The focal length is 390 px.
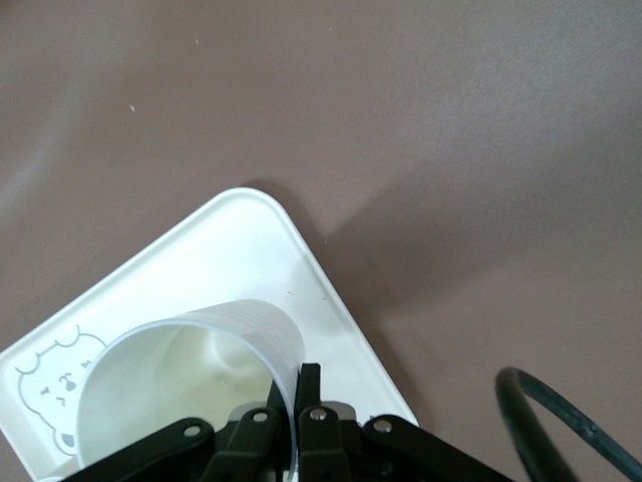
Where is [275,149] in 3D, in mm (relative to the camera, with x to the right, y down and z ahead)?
(-31, -61, 252)

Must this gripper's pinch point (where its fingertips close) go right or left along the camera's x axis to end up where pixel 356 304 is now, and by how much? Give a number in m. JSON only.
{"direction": "right", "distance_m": 0.033}

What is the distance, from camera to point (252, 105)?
0.251m

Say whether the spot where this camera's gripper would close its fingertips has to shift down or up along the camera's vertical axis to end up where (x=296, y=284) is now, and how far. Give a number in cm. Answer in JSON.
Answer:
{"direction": "up", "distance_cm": 3.2}

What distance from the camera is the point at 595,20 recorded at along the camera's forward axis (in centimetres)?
20.5

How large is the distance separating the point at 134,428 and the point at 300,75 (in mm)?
208

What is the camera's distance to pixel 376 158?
0.239 meters

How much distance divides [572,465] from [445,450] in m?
0.204

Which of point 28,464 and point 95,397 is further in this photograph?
point 28,464

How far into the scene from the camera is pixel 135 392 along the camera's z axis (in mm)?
154

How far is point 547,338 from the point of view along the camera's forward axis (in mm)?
232

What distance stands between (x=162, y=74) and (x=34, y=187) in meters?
0.137

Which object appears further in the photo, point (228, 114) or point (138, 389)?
point (228, 114)

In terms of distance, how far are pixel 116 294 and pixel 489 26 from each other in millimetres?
305

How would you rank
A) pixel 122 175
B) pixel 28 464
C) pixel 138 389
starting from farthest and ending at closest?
pixel 28 464
pixel 122 175
pixel 138 389

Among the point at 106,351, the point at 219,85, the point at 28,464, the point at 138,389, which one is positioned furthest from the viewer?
the point at 28,464

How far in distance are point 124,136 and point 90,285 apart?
11.7cm

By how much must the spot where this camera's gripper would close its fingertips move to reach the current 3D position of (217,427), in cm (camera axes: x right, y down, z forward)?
(-4.1, 3.0, 2.3)

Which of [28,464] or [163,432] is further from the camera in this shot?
[28,464]

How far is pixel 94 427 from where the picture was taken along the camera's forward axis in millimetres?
133

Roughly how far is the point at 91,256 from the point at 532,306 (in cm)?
30.9

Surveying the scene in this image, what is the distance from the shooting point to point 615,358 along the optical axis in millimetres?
225

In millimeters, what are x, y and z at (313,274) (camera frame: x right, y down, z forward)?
(-6, 21, 255)

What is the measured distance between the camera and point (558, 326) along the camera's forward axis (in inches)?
9.05

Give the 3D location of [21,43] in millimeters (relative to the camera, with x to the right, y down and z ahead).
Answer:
(-219, -144, 280)

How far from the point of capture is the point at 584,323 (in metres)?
0.227

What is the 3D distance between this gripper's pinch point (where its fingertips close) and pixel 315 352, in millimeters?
101
